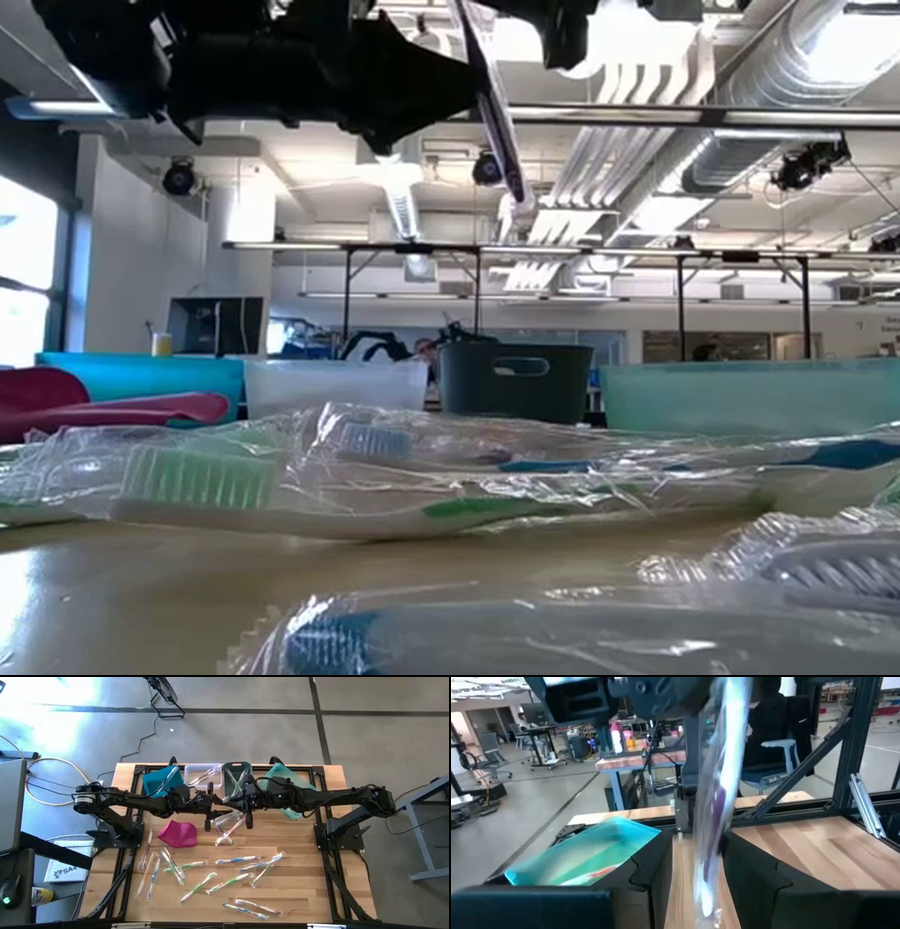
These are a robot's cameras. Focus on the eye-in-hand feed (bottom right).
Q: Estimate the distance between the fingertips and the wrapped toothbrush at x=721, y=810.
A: around 3.1 centimeters
